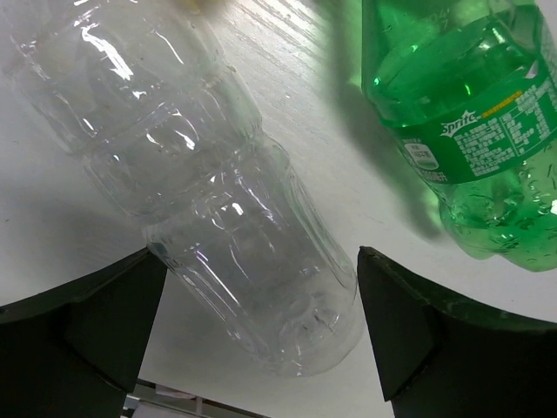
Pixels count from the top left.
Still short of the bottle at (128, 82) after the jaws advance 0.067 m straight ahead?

No

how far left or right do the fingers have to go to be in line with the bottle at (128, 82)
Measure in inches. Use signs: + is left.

2.1

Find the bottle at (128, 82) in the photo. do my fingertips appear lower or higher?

Lower

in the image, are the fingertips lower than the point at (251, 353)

No

